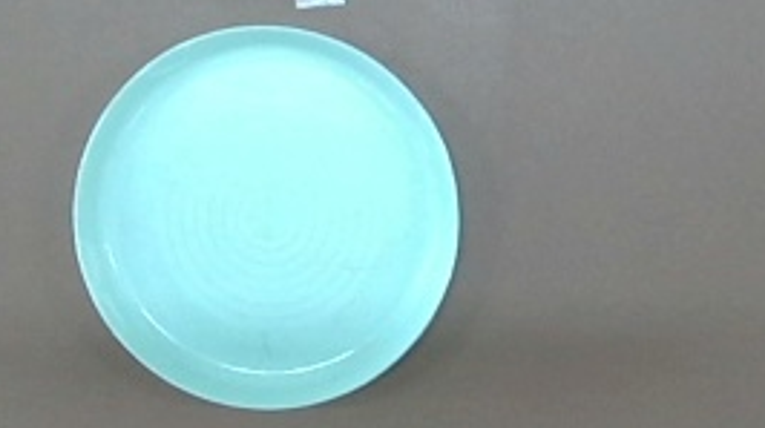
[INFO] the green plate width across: 0.184 m
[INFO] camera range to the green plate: 0.543 m
